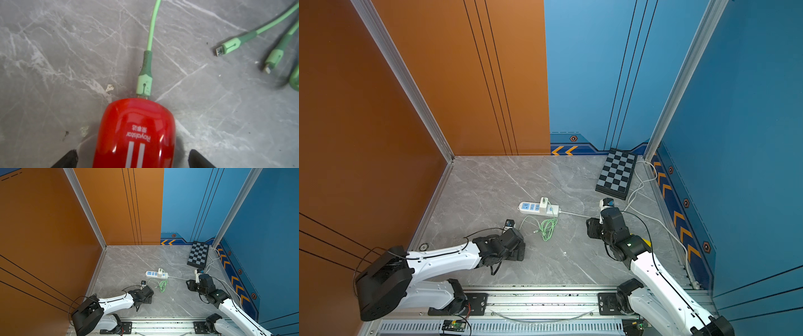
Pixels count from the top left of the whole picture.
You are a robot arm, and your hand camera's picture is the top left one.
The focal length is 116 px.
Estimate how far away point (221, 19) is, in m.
0.107
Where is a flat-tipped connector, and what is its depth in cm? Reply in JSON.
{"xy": [227, 46], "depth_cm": 10.1}
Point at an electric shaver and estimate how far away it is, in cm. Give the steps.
Location: (136, 132)
Endpoints: (96, 144), (173, 154)
Size in pixels = √((173 - 96)² + (154 - 144)²) = 78 px
True size ≈ 5.2 cm
Distance from the camera = focal length · true size / size in pixels = 116 · 5.2 / 78 = 7.7 cm
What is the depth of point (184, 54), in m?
0.106
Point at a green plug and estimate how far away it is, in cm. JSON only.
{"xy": [143, 84], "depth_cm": 9.9}
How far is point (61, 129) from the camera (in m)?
0.103
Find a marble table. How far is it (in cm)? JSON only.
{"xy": [43, 52], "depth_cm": 10.5}
